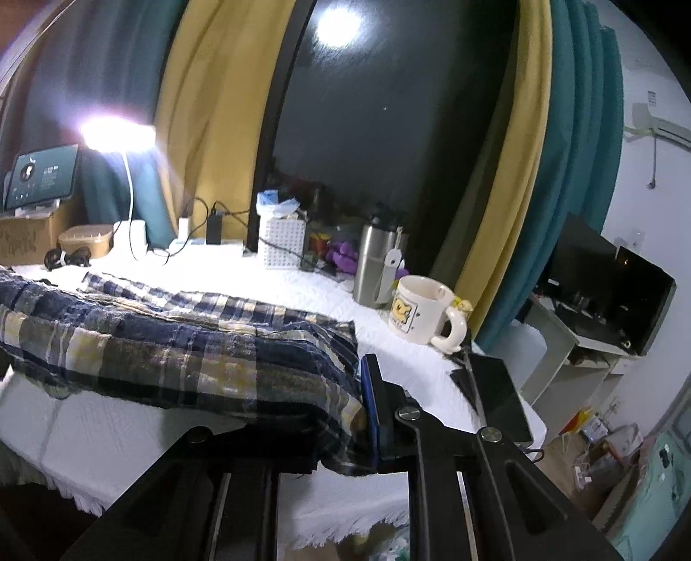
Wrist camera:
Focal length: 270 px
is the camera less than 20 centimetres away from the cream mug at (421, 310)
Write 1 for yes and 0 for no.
0

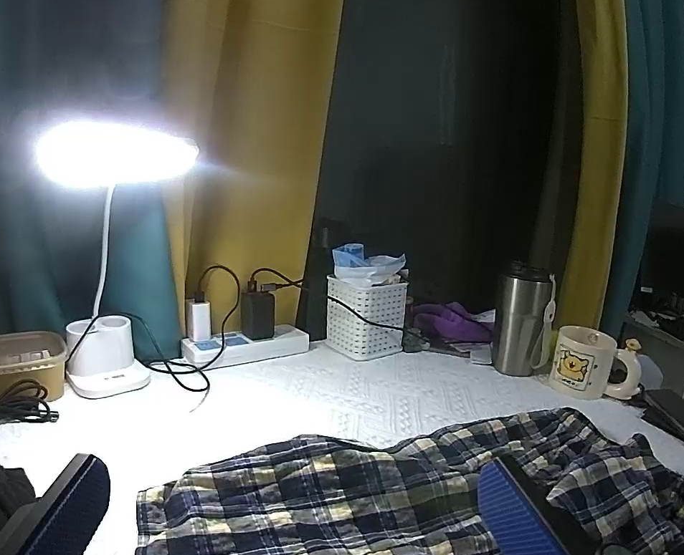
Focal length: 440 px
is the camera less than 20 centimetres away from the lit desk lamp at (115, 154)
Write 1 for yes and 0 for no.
0

